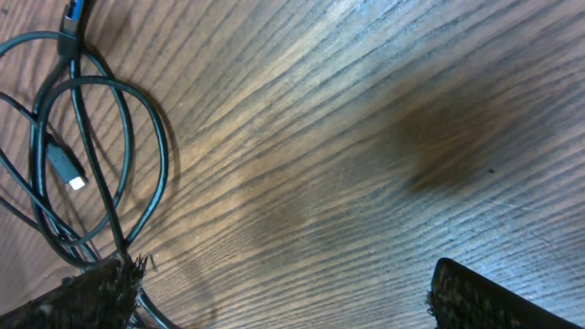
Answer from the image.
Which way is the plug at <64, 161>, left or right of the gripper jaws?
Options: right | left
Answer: left
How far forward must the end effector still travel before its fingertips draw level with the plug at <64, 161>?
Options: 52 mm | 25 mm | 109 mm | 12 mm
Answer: 109 mm
